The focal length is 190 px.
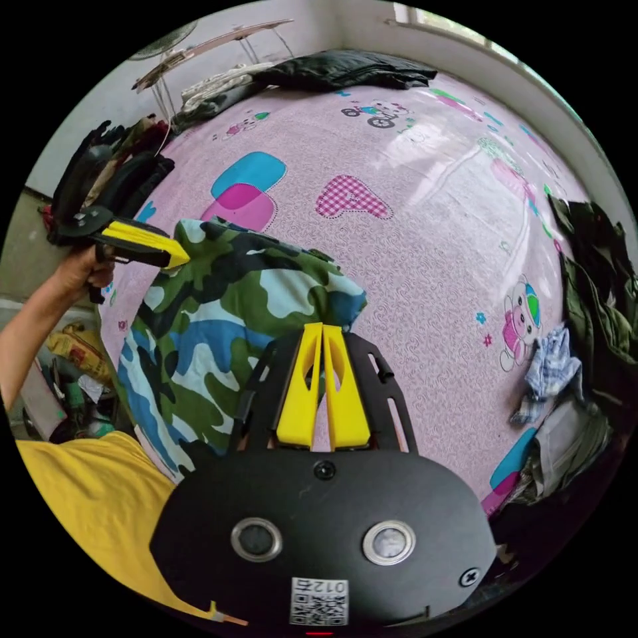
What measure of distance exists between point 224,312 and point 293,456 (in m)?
0.16

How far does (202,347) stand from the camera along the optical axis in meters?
0.17

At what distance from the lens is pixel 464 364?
0.562ft

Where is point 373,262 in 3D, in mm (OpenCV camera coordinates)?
(64, -70, 198)

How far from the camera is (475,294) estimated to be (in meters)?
0.18

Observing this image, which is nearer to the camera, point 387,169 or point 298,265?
point 298,265

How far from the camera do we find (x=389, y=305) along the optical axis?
0.19 meters

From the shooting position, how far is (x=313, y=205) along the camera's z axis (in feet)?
0.71

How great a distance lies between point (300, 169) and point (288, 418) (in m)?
0.32

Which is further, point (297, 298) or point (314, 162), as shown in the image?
point (314, 162)

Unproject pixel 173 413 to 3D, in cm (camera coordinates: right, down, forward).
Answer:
(-17.4, 10.7, 17.3)

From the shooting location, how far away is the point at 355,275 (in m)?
0.20

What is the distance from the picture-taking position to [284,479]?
0.04m

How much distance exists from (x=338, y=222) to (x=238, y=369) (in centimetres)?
20.1

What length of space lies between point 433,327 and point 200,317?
252 millimetres

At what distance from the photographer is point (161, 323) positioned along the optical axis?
0.19 m

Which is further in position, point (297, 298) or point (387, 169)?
point (387, 169)

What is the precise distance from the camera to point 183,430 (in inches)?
6.65

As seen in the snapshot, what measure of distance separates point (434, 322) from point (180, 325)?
287mm

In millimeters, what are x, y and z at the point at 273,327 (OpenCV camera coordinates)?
(-38, 3, 164)

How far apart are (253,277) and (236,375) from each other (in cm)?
9.4
